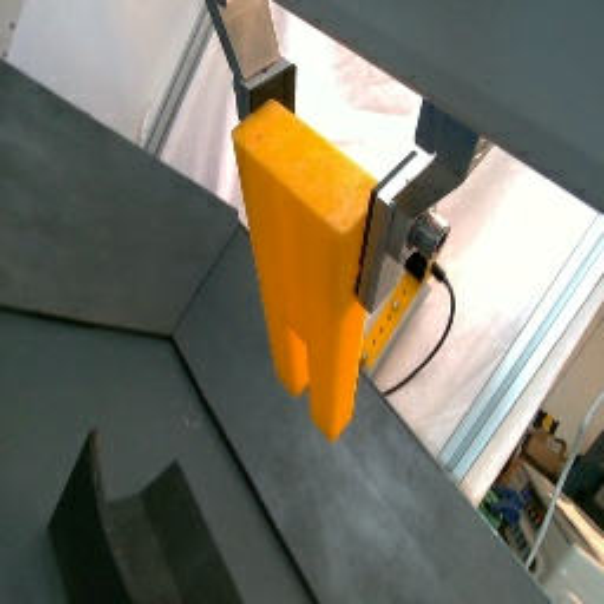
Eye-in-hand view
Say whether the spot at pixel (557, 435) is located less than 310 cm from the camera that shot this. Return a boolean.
false

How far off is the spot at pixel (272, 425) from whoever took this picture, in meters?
0.499 m

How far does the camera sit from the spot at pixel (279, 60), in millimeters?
134 mm

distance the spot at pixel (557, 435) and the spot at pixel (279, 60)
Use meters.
5.560 m

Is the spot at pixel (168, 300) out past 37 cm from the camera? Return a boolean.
true

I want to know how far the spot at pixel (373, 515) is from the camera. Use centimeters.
44.1 cm

